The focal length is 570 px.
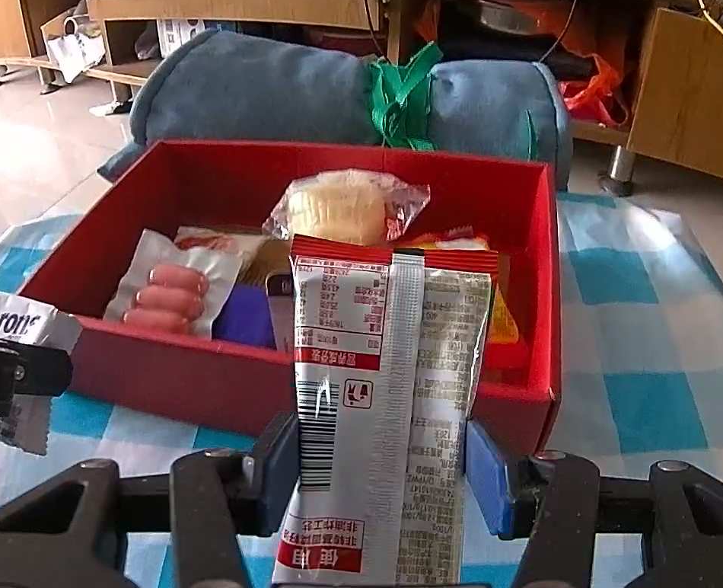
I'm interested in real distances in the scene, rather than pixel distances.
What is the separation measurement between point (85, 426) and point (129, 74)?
3.414ft

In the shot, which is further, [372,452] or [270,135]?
[270,135]

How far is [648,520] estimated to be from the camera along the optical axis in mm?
79

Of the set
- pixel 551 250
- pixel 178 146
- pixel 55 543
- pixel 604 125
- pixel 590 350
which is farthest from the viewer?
pixel 604 125

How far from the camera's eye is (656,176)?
96.7 centimetres

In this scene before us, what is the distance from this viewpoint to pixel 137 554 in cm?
24.0

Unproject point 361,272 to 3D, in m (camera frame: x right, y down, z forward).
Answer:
(0.000, -0.006, 0.148)

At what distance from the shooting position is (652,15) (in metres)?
0.685

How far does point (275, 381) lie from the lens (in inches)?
9.63

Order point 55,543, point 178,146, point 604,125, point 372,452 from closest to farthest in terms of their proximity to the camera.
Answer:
point 55,543
point 372,452
point 178,146
point 604,125

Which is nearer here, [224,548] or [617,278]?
[224,548]

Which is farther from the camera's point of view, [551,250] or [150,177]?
[150,177]

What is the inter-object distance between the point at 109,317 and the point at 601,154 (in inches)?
37.72

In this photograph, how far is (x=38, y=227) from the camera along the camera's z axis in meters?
0.433

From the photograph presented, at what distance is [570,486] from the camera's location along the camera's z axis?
0.268ft

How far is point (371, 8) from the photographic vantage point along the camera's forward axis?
797 millimetres

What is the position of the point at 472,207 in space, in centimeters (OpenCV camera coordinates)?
(7.4, -5.7, 36.9)

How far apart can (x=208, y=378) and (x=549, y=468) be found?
19.5cm

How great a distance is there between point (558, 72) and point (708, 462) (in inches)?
29.09

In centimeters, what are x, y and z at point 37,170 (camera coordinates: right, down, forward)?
(-70.7, -26.7, 107.1)

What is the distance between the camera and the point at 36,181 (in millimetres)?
1041

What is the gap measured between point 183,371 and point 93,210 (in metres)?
0.145

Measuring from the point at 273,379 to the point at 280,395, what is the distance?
0.035ft
